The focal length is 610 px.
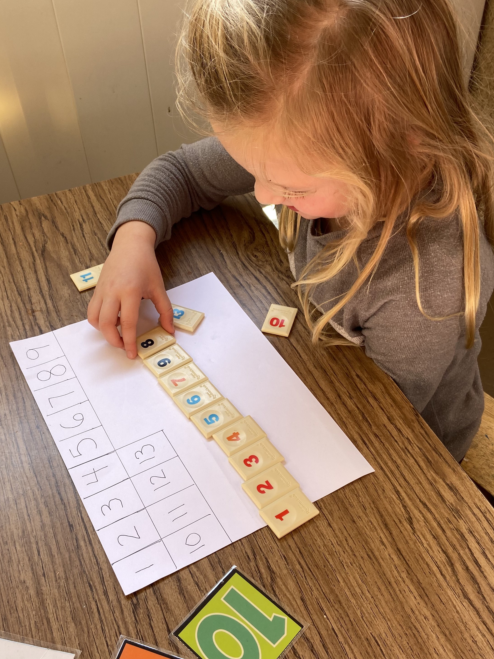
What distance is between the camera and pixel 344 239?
68 centimetres

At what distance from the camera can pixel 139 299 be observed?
2.25ft

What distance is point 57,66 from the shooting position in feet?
3.60

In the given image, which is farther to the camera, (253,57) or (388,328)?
(388,328)

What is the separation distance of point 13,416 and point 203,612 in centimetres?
28

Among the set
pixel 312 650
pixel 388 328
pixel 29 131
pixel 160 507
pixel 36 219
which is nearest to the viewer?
pixel 312 650

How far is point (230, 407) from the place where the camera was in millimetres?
604

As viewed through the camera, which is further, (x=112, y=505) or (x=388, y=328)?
(x=388, y=328)

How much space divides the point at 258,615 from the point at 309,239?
45 centimetres

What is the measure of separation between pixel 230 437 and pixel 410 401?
23 cm

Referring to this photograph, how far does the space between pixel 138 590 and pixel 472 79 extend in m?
1.45

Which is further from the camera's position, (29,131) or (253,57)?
(29,131)

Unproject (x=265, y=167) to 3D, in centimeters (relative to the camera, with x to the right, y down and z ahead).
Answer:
(2, -16, 61)

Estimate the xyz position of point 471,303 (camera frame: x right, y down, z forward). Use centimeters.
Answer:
(23, -3, 64)

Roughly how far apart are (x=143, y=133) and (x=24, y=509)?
0.93m

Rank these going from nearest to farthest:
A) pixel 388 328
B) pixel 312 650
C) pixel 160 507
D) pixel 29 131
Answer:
pixel 312 650
pixel 160 507
pixel 388 328
pixel 29 131

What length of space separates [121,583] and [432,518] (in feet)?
0.86

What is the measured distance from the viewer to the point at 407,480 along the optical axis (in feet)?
1.78

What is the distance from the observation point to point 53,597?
47cm

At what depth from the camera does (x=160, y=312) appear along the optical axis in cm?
69

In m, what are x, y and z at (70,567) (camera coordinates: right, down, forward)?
(-0.14, 0.20, 0.48)

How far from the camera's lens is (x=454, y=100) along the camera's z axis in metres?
0.60

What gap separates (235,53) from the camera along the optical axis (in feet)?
1.85
